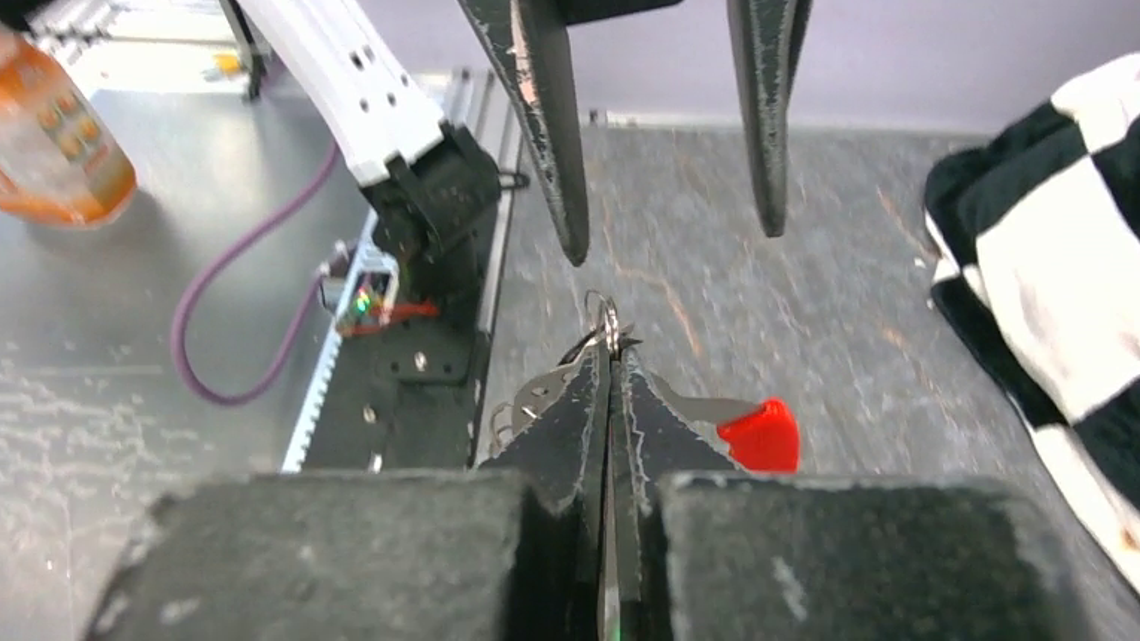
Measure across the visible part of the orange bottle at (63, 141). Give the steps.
Real span ~ 13.3 cm
Opposite edges: (63, 69), (63, 225)
Span in the image = 225 - 69 = 156 px
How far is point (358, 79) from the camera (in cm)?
40.1
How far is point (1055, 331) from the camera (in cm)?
46.4
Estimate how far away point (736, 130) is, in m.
0.700
